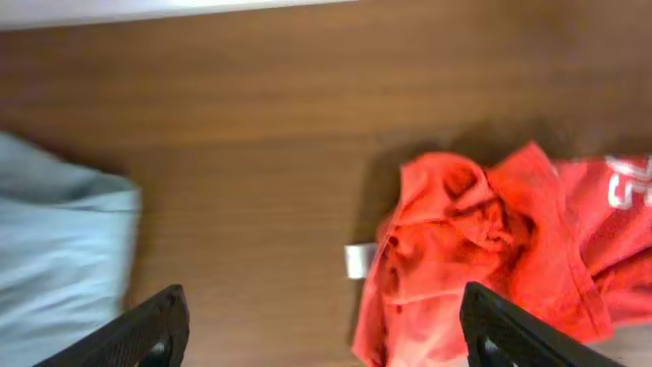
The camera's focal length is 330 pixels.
The small white tag lies ahead of the gripper tips, along the gripper axis, by 213 millimeters.
The forward distance from the fingertips along the gripper's pointing direction to the T-shirt at (531, 225) is 196 millimeters.
The approach depth from the fingertips to the pale grey-green fabric garment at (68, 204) is about 171 millimeters.
For alignment with the pale grey-green fabric garment, the direction of travel is left.
